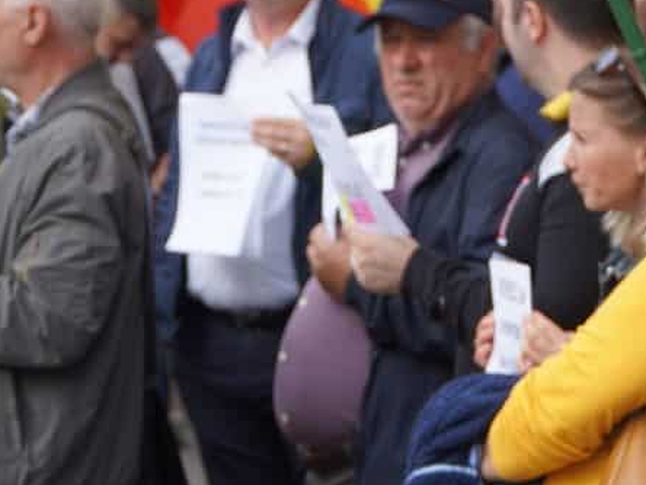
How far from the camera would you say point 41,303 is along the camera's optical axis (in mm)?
5165

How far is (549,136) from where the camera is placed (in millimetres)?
5959

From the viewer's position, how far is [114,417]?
211 inches

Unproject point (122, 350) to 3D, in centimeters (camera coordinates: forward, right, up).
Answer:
(538, -38, -20)

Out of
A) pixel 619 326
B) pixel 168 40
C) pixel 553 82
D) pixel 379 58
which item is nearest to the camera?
pixel 619 326

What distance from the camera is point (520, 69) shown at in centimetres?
507

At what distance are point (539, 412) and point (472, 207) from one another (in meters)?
1.26

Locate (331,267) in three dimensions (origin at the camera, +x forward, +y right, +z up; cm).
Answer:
(558, 2, -5)

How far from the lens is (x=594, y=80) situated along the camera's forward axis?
178 inches

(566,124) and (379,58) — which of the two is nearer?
(566,124)

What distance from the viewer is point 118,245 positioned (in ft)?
17.4

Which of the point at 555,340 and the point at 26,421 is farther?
the point at 26,421

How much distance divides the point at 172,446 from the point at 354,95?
46.7 inches

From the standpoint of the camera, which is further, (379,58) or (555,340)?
(379,58)

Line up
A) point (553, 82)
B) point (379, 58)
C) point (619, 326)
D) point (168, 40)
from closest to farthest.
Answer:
point (619, 326)
point (553, 82)
point (379, 58)
point (168, 40)

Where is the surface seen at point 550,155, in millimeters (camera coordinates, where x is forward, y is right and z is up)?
(4916, 387, 148)

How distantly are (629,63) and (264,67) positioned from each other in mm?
2321

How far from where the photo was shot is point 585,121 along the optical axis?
4.50m

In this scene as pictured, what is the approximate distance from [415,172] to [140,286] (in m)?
0.58

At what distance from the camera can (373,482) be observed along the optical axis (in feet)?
17.7

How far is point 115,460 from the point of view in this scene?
535 cm

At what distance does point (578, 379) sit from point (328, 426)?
165 centimetres

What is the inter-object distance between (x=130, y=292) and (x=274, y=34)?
4.99ft
